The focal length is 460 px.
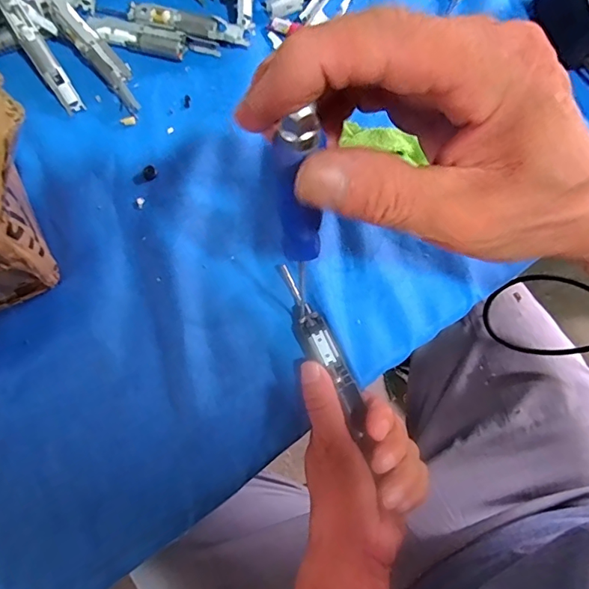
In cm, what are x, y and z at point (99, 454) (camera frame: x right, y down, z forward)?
(-13.5, 11.0, 30.9)

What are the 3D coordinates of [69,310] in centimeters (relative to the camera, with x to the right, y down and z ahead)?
(-16.3, 1.2, 32.8)

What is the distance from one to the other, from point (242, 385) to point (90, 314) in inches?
4.80

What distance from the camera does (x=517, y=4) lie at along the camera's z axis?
412 millimetres

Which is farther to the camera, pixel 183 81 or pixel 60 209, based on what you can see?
pixel 183 81

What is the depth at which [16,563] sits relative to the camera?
288mm

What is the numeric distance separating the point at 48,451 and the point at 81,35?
316mm

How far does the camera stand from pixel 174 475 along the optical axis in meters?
0.311

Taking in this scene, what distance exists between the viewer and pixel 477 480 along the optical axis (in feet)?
1.364

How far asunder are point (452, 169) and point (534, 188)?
0.084 feet

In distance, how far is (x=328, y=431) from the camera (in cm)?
29.9

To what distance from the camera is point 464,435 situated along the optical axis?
1.465ft

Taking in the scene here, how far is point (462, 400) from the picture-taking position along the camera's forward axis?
463mm

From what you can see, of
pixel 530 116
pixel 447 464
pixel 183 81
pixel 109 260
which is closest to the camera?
pixel 530 116

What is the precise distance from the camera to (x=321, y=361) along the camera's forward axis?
320 millimetres

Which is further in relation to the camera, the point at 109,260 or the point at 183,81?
the point at 183,81

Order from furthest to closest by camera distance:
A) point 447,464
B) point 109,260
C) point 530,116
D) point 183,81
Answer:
point 447,464 → point 183,81 → point 109,260 → point 530,116

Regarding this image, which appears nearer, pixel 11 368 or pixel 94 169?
pixel 11 368

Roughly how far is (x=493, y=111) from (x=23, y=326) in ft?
1.040

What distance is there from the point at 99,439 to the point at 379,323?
0.701 feet

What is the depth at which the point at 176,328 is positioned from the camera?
1.083 ft

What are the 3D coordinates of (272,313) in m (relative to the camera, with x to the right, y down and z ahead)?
(-0.016, 0.015, 0.340)

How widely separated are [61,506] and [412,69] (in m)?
0.324
